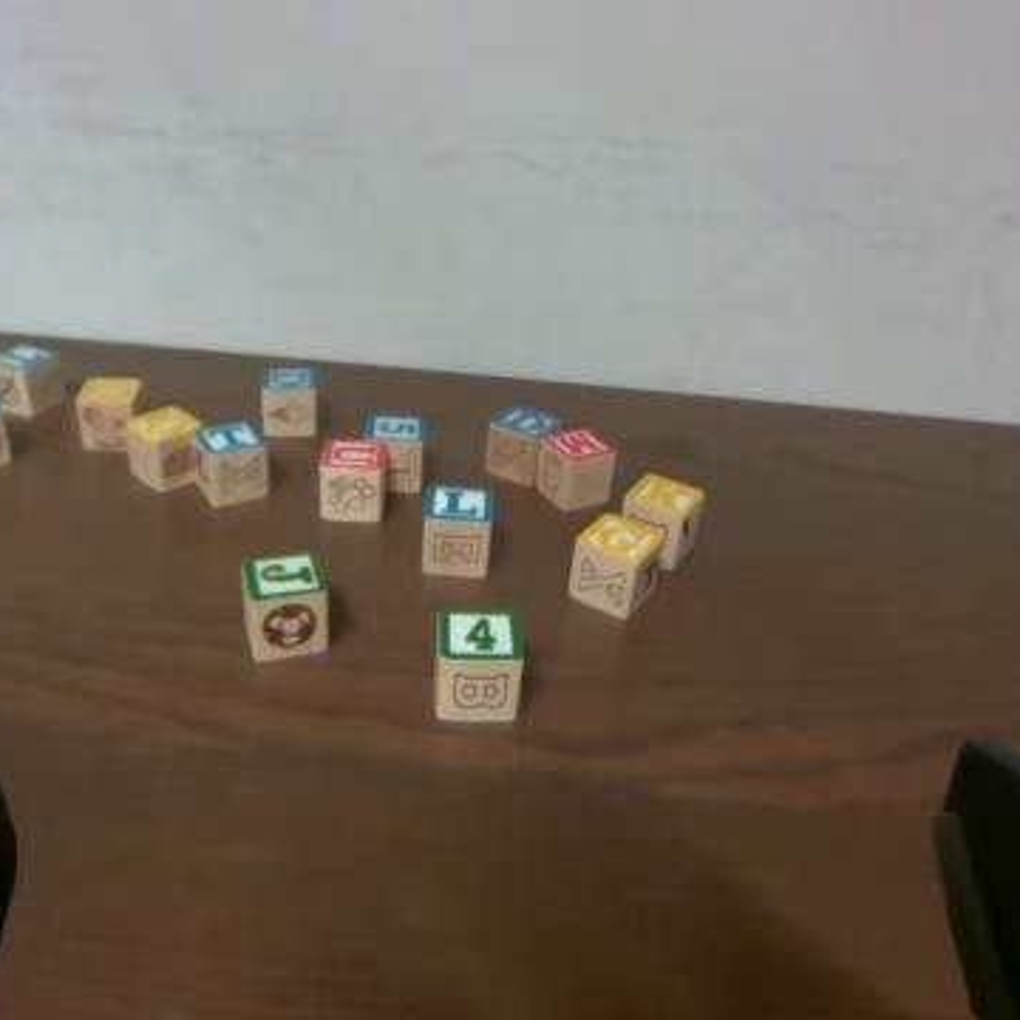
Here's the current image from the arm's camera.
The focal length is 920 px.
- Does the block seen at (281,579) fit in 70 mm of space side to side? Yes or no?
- yes
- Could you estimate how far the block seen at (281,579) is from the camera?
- approx. 360 mm
